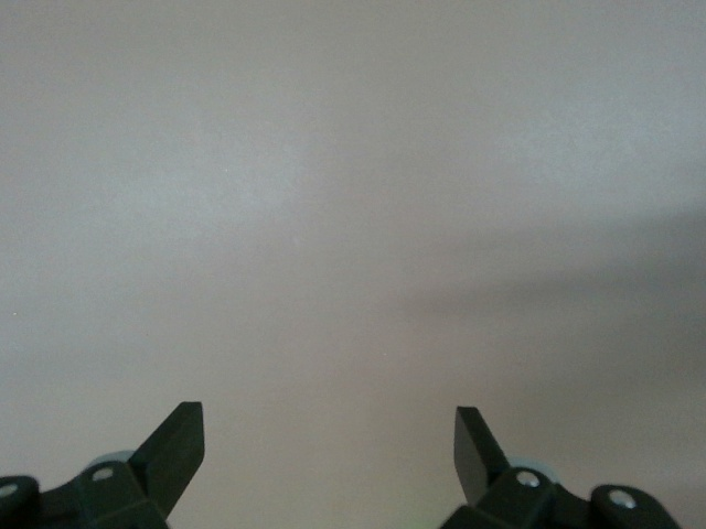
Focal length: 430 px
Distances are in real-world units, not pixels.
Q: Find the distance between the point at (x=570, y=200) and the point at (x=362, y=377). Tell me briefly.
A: Somewhere around 15.5 inches.
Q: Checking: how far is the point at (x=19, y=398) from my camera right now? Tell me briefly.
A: 25.3 inches.
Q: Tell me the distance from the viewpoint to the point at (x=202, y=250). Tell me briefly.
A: 24.1 inches from the camera.
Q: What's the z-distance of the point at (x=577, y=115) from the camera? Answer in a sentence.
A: It's about 23.0 inches away.
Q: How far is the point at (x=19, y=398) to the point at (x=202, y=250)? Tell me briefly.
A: Somewhere around 14.5 inches.
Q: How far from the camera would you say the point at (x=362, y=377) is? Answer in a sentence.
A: It's 25.0 inches away.
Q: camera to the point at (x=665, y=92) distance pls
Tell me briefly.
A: Roughly 22.8 inches from the viewpoint.
